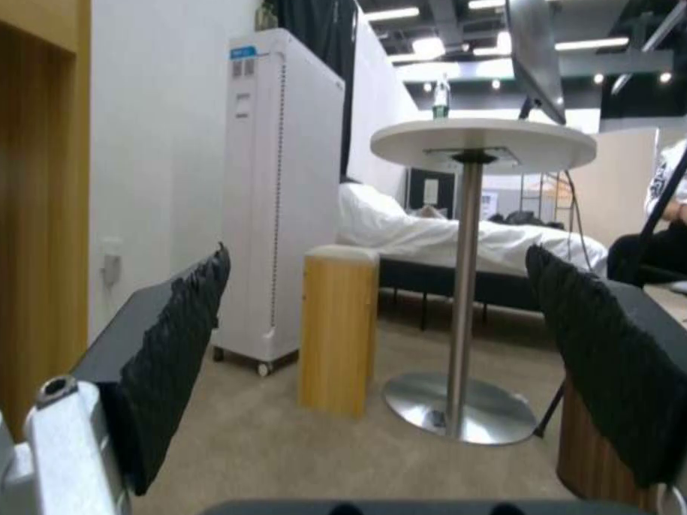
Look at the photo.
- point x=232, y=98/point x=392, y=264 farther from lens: Point x=392, y=264
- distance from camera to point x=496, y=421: 3.9 feet
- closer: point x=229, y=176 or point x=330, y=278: Point x=330, y=278
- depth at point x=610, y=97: 20.7 feet
